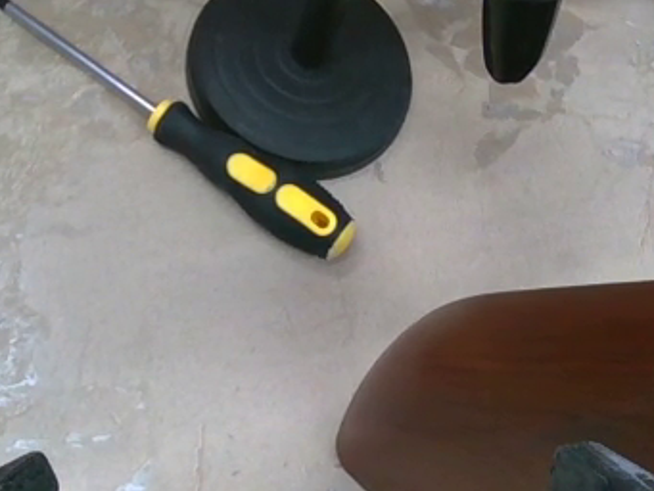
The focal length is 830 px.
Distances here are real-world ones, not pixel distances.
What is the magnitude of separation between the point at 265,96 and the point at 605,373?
222 millimetres

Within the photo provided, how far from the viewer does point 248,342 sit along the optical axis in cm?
36.4

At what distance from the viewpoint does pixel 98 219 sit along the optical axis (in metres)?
0.37

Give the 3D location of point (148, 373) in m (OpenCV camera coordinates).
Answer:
(-0.076, 0.055, 0.350)

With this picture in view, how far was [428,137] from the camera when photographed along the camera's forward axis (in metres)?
0.42

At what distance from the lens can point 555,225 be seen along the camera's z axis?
0.42 m

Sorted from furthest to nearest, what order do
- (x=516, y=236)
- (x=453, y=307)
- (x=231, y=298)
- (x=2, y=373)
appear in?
(x=516, y=236)
(x=231, y=298)
(x=2, y=373)
(x=453, y=307)

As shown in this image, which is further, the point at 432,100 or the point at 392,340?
the point at 432,100

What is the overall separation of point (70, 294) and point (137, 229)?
0.04 metres

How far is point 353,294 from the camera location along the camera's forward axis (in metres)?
0.38

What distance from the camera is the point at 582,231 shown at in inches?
16.62

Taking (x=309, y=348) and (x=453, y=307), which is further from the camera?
(x=309, y=348)

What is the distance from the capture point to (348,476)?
0.35 m

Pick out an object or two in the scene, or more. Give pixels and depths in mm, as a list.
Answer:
- yellow-handled screwdriver (252,190): 362 mm
- metronome (578,401): 221 mm

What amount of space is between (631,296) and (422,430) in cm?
9.5

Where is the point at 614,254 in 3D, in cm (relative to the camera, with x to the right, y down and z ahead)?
(14.9, 0.5, 42.2)

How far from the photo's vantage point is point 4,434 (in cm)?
33.0

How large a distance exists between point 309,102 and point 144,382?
147 mm
